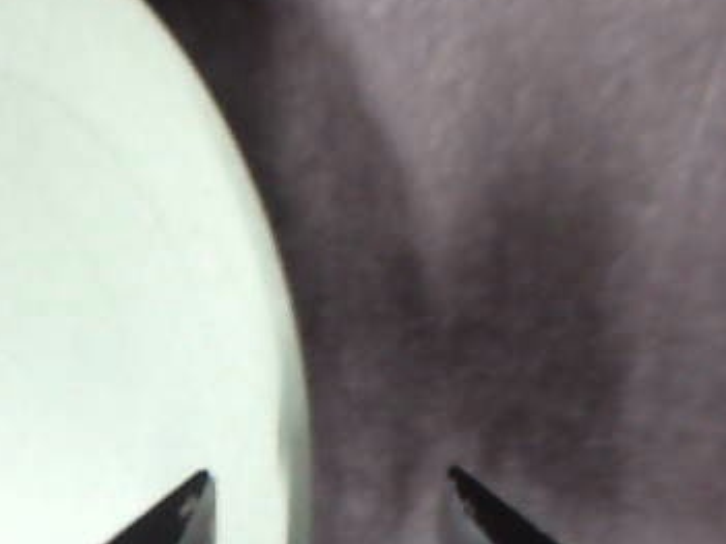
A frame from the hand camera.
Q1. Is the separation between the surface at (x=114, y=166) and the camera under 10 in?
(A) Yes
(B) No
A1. (A) Yes

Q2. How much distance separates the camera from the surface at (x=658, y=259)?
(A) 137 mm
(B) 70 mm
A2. (A) 137 mm

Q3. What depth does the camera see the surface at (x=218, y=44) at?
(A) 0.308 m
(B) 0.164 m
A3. (B) 0.164 m

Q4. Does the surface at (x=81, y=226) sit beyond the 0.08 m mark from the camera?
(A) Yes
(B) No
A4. (A) Yes

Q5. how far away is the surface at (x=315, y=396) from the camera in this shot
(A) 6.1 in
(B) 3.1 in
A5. (A) 6.1 in

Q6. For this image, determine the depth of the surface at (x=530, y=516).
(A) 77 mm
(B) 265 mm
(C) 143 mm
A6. (C) 143 mm

